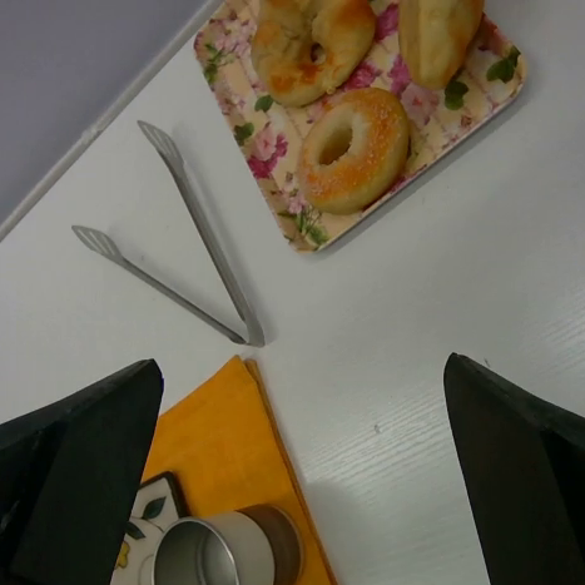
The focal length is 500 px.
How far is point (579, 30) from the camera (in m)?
0.326
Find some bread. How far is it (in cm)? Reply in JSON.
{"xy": [437, 30], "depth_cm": 30.2}
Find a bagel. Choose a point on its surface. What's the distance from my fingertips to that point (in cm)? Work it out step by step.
Where the fingertips would meet: at (301, 368), depth ≈ 14.9 cm
Bagel: at (310, 44), depth ≈ 41.2 cm
Forward = object depth − fingertip depth = 41.2 − 14.9 = 26.3 cm
Right of the fingertips ≈ -0.3 cm
Down from the fingertips ≈ -23.7 cm
Straight-line distance = √(forward² + right² + down²) = √(26.3² + (-0.3)² + (-23.7)²) = 35.4 cm
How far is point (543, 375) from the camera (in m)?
0.303
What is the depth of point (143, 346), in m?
0.494
